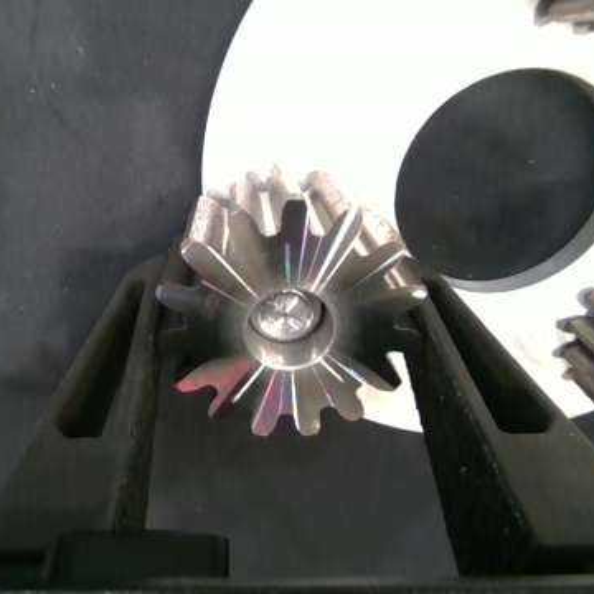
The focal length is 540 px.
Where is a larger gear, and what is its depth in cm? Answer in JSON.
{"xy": [291, 317], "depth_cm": 10.1}
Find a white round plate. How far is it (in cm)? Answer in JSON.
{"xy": [353, 68], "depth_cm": 11.5}
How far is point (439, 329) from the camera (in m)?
0.095
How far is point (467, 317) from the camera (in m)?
0.096
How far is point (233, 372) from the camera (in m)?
0.101
